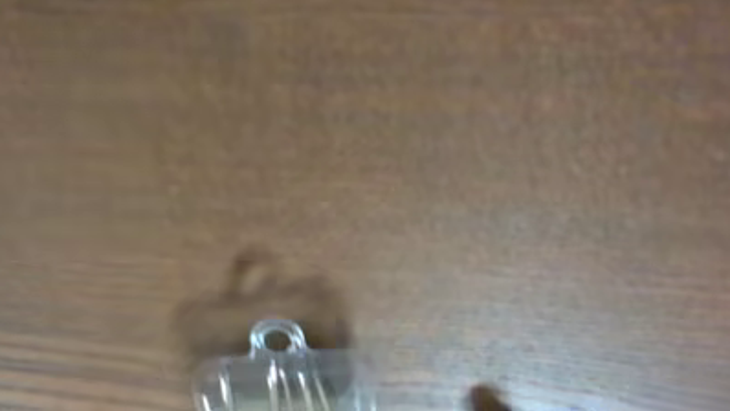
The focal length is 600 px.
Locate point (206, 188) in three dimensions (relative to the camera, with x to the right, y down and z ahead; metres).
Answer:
(-0.065, -0.007, 0.239)

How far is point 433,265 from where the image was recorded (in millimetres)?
249

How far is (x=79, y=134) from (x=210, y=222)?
0.214ft

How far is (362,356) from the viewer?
250 millimetres

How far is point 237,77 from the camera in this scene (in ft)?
0.77

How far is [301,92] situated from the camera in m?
0.24

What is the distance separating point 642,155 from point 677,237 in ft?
0.12

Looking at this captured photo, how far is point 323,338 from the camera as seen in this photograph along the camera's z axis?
24.9cm

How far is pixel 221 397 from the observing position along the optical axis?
0.23 metres

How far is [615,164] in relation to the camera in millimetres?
250

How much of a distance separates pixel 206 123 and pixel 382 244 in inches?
3.42

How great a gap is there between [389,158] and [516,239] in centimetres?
6.0

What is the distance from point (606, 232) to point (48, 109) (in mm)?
231

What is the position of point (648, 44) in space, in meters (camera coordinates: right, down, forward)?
(0.105, -0.060, 0.246)

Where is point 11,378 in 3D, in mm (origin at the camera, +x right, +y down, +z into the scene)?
(-157, 77, 241)

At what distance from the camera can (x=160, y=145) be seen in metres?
0.24

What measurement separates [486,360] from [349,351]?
0.06 metres

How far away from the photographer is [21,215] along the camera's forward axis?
23.4 cm
